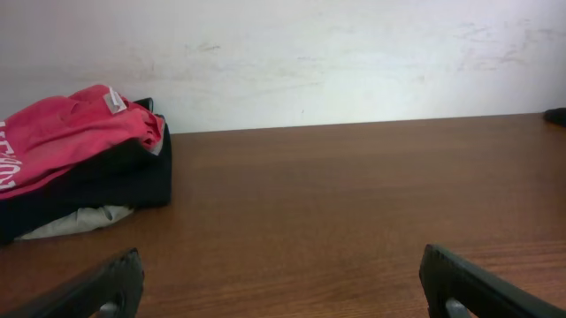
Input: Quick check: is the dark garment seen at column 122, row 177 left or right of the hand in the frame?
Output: Left
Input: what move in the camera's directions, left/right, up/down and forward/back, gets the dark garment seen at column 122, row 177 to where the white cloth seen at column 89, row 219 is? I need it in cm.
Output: 2 cm left; 5 cm down; 4 cm back
